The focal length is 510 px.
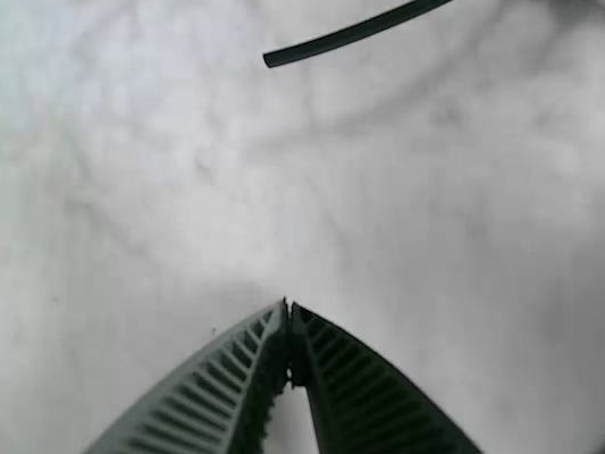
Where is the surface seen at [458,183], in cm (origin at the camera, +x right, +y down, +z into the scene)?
(3.7, -1.0, 12.3)

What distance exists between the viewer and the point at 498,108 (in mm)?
122

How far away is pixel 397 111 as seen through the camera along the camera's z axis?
0.126 meters

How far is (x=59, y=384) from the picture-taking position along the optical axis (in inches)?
5.48

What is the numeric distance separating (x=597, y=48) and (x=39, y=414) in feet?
0.550

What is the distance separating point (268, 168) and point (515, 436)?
8.6cm

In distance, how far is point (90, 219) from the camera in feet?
0.459

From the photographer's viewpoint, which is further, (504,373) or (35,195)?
(35,195)

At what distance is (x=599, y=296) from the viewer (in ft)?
0.384

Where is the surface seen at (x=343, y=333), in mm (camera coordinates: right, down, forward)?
(9, 23, 113)

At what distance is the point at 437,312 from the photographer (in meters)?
0.123

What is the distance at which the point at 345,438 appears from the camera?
0.089 m

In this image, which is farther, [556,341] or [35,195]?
[35,195]

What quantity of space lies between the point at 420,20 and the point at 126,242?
9.4cm

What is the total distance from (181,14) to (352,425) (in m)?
0.110

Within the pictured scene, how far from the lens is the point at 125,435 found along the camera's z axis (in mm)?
90

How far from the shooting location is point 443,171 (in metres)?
0.124

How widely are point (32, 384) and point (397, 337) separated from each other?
9.8 cm

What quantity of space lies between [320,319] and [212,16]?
0.084m

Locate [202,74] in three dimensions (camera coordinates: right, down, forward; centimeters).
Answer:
(-2.6, -4.0, 13.6)

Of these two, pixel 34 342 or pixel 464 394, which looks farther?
pixel 34 342
